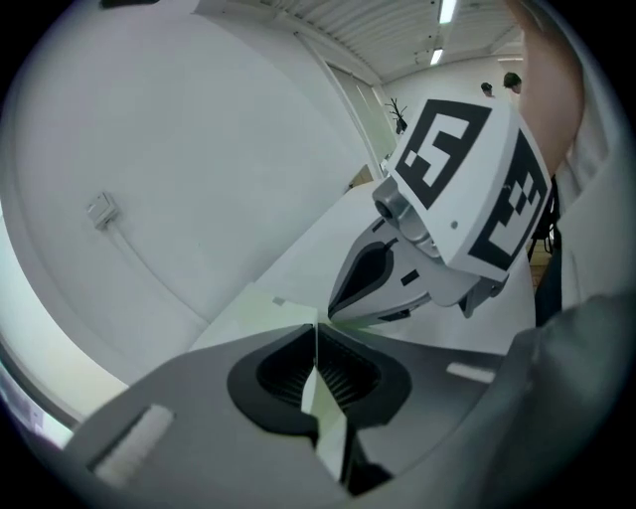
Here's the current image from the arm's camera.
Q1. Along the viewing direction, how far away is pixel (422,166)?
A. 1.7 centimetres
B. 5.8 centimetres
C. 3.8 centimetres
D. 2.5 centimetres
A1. B.

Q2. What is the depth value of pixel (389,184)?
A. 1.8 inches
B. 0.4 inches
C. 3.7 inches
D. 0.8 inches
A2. C.

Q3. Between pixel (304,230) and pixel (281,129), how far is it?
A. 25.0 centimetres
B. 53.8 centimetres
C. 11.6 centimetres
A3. B.

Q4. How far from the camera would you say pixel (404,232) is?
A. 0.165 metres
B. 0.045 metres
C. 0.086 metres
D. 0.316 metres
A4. C.

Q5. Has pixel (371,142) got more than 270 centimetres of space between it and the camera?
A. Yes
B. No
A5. B.

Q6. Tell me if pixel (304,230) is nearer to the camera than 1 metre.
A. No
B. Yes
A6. B.

